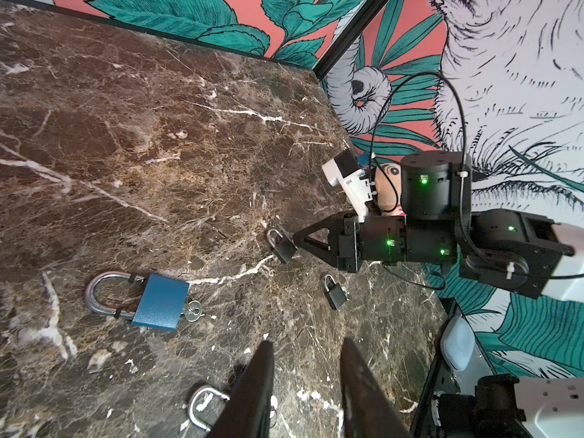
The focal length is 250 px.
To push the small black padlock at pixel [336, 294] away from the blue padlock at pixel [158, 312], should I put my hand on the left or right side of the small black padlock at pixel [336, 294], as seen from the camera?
left
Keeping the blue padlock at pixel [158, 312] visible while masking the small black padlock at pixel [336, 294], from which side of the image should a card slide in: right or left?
right
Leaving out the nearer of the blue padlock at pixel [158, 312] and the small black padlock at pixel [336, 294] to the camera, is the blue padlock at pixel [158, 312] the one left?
no
